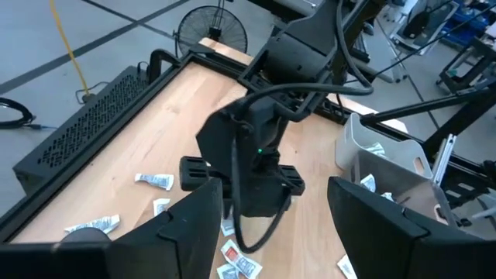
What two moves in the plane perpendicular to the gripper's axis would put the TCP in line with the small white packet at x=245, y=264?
18 mm left and 228 mm down
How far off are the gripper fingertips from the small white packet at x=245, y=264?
289 mm
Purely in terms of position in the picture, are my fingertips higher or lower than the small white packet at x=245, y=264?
higher
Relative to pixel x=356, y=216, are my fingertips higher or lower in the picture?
higher
